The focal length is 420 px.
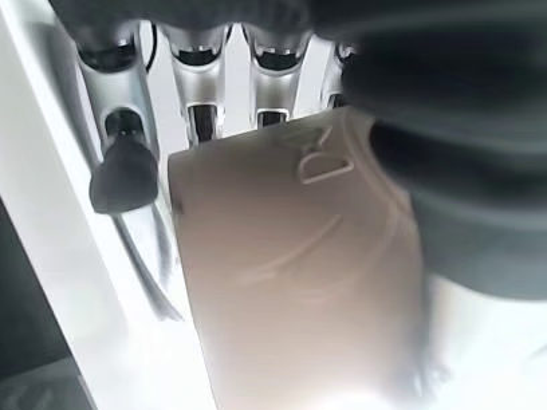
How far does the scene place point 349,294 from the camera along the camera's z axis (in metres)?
0.092

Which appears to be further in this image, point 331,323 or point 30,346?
point 30,346

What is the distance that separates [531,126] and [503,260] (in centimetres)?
2.6

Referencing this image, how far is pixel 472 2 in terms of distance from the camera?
4.6 cm

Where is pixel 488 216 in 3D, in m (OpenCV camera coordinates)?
(0.032, 0.002, 0.063)

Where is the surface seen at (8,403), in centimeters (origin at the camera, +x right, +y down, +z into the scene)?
(-18.5, 13.9, 27.8)

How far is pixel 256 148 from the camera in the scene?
0.335 ft

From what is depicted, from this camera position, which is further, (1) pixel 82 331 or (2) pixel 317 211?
(1) pixel 82 331

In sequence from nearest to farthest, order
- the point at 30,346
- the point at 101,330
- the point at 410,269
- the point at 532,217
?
the point at 532,217 < the point at 410,269 < the point at 101,330 < the point at 30,346

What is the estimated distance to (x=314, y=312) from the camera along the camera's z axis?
0.304ft

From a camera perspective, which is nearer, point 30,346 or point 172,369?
point 172,369

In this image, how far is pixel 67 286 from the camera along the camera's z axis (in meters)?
0.145

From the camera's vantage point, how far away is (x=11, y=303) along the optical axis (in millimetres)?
273

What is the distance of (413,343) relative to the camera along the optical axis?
0.091 m

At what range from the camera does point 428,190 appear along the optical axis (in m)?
0.065

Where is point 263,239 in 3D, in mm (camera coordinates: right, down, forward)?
(-3, 8, 95)

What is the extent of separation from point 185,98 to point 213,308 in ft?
0.266

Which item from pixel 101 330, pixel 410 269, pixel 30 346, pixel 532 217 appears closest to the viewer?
pixel 532 217

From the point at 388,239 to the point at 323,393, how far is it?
0.124 ft

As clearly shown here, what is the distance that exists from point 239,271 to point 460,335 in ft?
0.157

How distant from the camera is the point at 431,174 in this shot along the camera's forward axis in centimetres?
6.3

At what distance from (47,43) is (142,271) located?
0.274 feet
